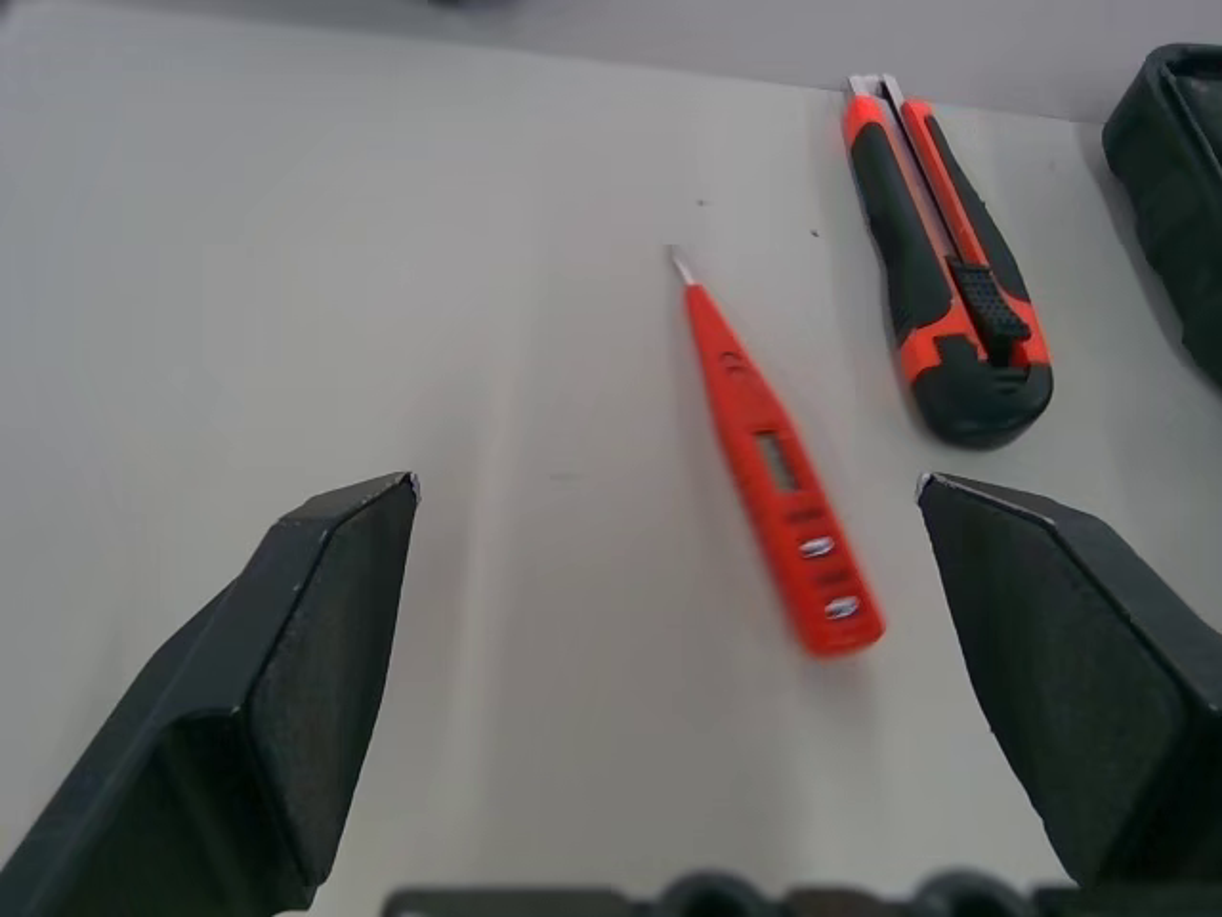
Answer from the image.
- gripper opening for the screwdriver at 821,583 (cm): 1.7
